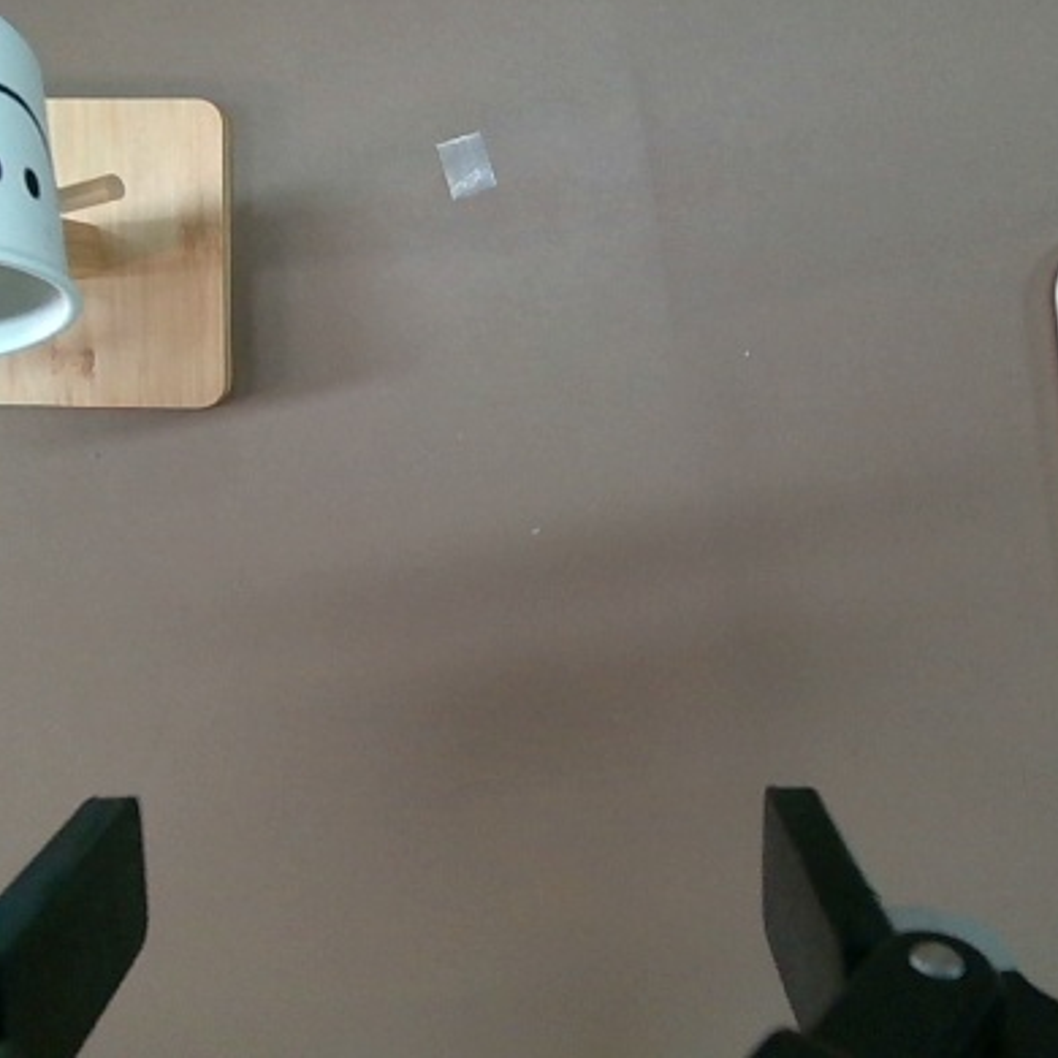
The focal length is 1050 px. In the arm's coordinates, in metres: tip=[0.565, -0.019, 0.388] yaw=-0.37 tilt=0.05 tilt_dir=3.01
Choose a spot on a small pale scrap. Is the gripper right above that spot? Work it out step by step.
Small pale scrap: pixel (467, 164)
Spot straight below the gripper: (548, 460)
Offset right in the image ≈ -0.039 m
Offset up in the image ≈ 0.155 m
Image right, in the arm's axes = (cos(yaw), sin(yaw)) = (cos(-0.37), sin(-0.37)) = (0.932, -0.362)
Image up, in the arm's axes = (-sin(yaw), cos(yaw)) = (0.362, 0.932)
Move = offset right × image right + offset up × image up = -0.039 × (0.932, -0.362) + 0.155 × (0.362, 0.932) = (0.020, 0.159) m
New position = tip + move = (0.565, -0.019) + (0.020, 0.159) = (0.585, 0.140) m
Length of the move = √(0.020² + 0.159²) = 0.160 m
Lined up (within 0.02 m)? 0.160 ≥ 0.02, so no
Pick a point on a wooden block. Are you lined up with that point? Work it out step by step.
Wooden block: pixel (147, 345)
Spot straight below the gripper: (548, 460)
Offset right in the image ≈ -0.209 m
Offset up in the image ≈ 0.066 m
Image right, in the arm's axes = (cos(yaw), sin(yaw)) = (cos(-0.37), sin(-0.37)) = (0.932, -0.362)
Image up, in the arm's axes = (-sin(yaw), cos(yaw)) = (0.362, 0.932)
Move = offset right × image right + offset up × image up = -0.209 × (0.932, -0.362) + 0.066 × (0.362, 0.932) = (-0.171, 0.137) m
New position = tip + move = (0.565, -0.019) + (-0.171, 0.137) = (0.394, 0.118) m
Length of the move = √((-0.171)² + 0.137²) = 0.219 m
Lined up (within 0.02 m)? 0.219 ≥ 0.02, so no
